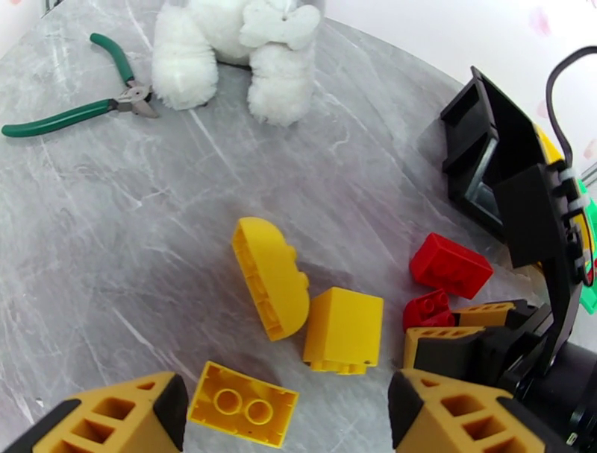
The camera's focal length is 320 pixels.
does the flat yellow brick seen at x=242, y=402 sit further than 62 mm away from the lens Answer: Yes
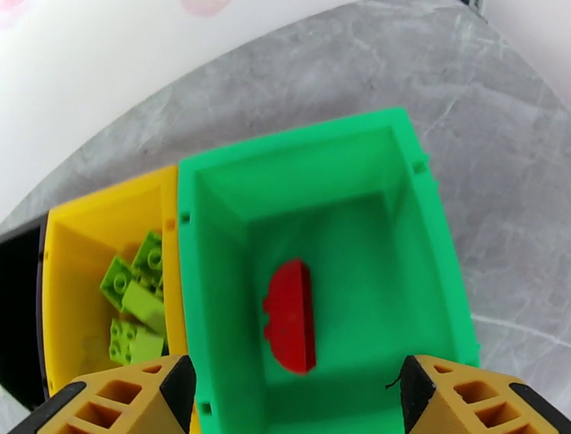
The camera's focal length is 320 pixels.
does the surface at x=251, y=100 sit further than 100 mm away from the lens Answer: Yes
